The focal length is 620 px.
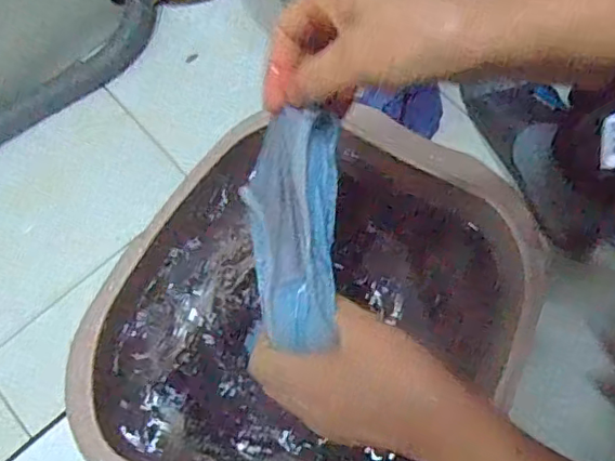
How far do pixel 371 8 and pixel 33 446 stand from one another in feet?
1.865

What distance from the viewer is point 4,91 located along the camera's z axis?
0.716 meters

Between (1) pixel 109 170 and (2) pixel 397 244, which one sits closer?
(2) pixel 397 244

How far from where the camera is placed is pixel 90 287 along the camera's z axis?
0.695 meters

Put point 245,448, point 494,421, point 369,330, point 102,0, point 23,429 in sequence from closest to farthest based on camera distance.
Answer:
point 494,421 → point 369,330 → point 245,448 → point 23,429 → point 102,0

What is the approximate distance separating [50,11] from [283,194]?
1.571 feet

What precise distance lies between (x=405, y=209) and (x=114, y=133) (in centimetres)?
38.6

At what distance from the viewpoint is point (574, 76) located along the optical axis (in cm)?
30.1

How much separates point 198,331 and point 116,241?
9.29 inches

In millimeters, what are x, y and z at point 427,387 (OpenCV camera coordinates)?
(61, 80, 319)

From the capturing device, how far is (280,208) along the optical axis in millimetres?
368

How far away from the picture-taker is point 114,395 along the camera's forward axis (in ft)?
1.639

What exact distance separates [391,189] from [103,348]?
277 mm

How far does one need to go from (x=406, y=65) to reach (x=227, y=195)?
27.8 centimetres

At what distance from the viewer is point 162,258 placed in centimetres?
54.0

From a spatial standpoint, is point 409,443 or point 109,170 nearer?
point 409,443

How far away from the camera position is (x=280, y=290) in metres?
0.364

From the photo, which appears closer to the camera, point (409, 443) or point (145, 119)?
point (409, 443)

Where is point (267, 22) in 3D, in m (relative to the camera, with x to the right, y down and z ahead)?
(-0.050, -0.264, 0.791)

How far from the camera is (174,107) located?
75.7 cm

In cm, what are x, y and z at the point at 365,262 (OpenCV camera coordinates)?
(5.0, 2.8, 54.4)

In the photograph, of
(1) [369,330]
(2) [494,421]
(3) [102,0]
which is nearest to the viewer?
(2) [494,421]

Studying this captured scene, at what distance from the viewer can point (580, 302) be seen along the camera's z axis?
685 millimetres
